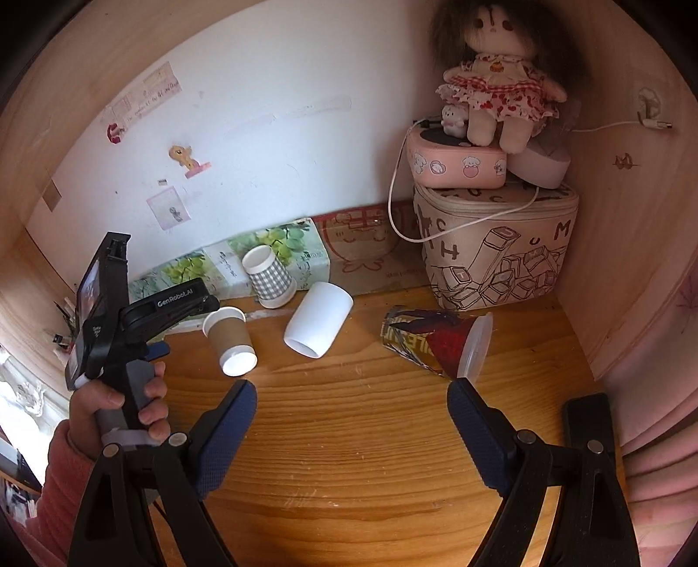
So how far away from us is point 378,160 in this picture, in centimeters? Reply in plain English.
That's 32.5 centimeters.
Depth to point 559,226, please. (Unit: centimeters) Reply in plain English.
The depth is 22.4 centimeters.
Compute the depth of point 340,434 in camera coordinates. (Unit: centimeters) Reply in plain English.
It's roughly 28.1 centimeters from the lens.
